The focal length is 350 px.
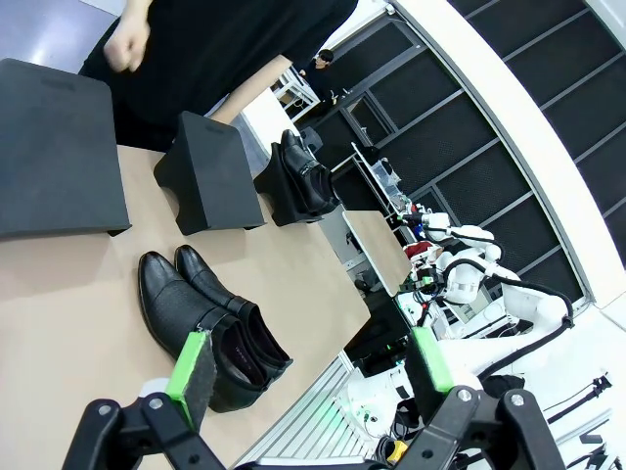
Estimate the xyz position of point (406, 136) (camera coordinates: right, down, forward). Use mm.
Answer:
(1199, -1325, 4303)

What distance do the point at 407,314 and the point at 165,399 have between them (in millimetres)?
2036

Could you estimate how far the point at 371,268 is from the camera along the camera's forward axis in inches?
82.99

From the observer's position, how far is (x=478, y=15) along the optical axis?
11.292ft

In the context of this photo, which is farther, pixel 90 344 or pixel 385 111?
pixel 385 111

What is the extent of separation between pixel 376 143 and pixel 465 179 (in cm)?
125.1

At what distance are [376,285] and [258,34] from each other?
167.2 cm

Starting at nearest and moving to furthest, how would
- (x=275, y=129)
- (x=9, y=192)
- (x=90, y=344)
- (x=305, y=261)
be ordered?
(x=9, y=192) → (x=90, y=344) → (x=305, y=261) → (x=275, y=129)

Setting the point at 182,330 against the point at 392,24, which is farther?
the point at 392,24

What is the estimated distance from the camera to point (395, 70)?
4.213 metres

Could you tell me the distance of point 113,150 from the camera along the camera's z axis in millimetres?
464

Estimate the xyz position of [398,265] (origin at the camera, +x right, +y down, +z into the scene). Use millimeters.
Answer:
(613, 181, 2478)

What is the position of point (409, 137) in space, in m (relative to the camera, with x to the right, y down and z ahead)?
(1.234, -1.310, 4.290)

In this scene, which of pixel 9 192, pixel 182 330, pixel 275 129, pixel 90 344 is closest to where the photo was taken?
pixel 9 192

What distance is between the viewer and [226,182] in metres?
0.721

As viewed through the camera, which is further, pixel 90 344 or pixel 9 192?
pixel 90 344

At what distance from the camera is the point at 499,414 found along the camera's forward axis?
0.297 ft

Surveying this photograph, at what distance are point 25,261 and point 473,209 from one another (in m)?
4.359

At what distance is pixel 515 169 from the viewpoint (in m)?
3.711

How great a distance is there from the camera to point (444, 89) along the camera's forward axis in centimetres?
398.3

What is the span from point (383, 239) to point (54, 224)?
7.653 feet

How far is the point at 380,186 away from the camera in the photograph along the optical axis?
428.6 centimetres

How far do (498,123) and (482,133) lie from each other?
0.878ft
